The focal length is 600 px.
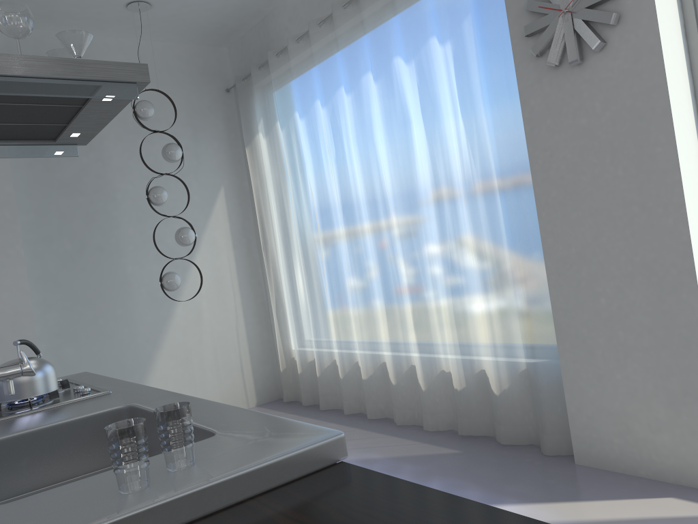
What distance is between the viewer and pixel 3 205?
3.93 m

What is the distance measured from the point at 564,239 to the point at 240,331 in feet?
11.6

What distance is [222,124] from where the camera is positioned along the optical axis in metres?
5.87

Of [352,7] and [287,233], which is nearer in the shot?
[352,7]

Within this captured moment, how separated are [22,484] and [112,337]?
3.47m

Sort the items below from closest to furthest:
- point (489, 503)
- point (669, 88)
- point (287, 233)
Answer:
point (669, 88)
point (489, 503)
point (287, 233)

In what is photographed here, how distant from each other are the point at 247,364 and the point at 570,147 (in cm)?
381

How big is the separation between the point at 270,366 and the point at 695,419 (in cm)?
400

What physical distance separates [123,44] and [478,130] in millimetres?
3486

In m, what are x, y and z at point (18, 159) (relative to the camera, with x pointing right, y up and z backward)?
(-2.61, 0.81, -4.78)

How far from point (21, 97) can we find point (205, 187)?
347 cm

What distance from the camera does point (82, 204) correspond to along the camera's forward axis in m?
5.03

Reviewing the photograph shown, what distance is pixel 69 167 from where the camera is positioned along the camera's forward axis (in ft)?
16.4

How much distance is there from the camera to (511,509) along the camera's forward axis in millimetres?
2807

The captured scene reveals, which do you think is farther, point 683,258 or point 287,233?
point 287,233

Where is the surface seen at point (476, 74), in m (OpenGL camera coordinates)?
(0.75, 1.10, -3.56)

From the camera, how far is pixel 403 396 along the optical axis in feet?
14.3

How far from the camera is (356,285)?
15.2 feet

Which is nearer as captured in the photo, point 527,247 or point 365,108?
point 527,247

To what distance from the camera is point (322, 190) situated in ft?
16.0

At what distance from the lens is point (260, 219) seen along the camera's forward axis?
5.68 meters

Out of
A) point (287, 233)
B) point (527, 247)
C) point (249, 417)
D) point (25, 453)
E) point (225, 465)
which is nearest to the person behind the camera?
point (225, 465)

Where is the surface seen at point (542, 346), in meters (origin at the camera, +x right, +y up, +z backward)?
(1.07, -0.47, -3.35)
